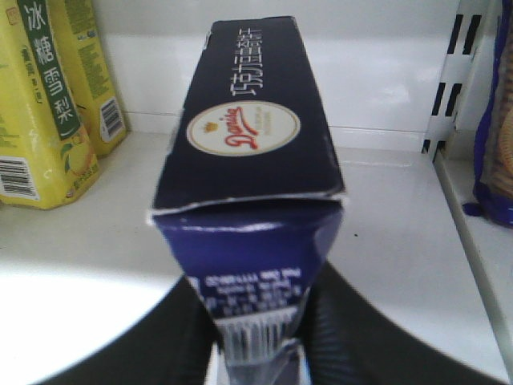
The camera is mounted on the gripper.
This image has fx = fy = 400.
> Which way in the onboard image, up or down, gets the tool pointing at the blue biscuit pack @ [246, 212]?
up
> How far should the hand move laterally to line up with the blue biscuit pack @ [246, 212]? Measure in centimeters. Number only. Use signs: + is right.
-0.2
